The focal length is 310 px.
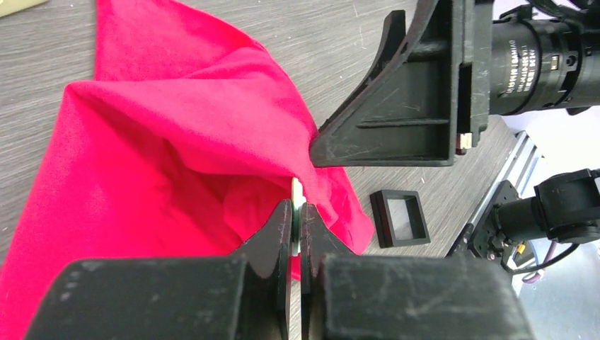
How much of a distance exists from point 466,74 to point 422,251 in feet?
0.964

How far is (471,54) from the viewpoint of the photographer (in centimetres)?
15.5

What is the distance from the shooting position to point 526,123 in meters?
0.683

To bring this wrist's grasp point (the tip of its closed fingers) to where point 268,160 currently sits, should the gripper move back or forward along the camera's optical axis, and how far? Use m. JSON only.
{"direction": "forward", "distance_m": 0.020}

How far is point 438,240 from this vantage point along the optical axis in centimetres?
42.5

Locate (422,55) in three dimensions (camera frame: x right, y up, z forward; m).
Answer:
(0.065, 0.061, 0.162)

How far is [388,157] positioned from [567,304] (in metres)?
0.583

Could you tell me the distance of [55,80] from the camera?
26.1 centimetres

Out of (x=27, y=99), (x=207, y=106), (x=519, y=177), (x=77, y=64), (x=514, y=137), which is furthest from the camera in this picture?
(x=514, y=137)

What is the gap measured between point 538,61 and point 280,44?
307 millimetres

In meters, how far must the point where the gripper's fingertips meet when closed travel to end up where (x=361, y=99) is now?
0.074

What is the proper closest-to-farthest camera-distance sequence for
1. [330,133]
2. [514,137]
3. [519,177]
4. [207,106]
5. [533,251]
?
1. [330,133]
2. [207,106]
3. [533,251]
4. [519,177]
5. [514,137]

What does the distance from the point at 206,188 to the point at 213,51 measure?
167 millimetres

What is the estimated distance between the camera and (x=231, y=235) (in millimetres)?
272

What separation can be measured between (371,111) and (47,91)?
268mm

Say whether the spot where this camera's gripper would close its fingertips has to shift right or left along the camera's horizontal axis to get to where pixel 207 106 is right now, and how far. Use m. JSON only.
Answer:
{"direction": "left", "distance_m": 0.058}

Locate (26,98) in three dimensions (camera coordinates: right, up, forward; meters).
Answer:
(-0.222, 0.059, 0.246)

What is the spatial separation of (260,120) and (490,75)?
0.138 m

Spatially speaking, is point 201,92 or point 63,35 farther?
point 63,35

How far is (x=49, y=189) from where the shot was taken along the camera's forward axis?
0.204 meters

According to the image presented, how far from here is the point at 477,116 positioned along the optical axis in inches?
6.58

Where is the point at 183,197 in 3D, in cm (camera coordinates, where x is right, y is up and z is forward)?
(-10.2, -2.3, 26.7)

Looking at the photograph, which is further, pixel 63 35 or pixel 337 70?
pixel 337 70

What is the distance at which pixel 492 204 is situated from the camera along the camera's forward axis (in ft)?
1.661

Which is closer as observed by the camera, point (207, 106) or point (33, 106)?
point (207, 106)

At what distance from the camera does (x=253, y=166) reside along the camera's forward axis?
0.570ft

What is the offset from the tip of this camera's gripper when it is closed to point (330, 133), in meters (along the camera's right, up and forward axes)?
(0.021, 0.040, 0.031)
